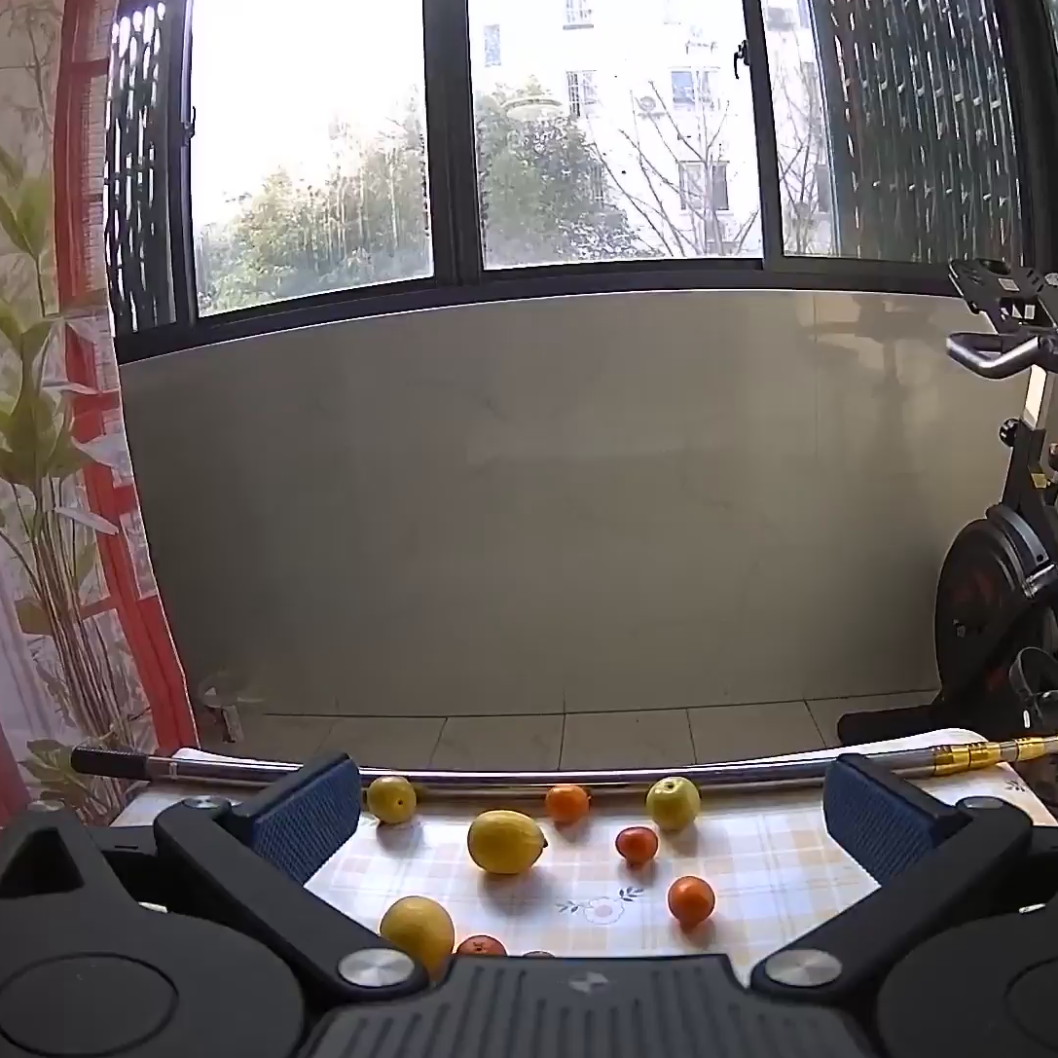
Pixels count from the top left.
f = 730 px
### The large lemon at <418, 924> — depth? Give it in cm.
Approx. 46.0 cm.

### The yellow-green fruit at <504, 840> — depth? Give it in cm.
Approx. 55.8 cm.

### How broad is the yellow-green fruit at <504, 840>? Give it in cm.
Approx. 6.4 cm.

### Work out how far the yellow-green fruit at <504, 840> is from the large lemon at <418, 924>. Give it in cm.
Approx. 11.5 cm.

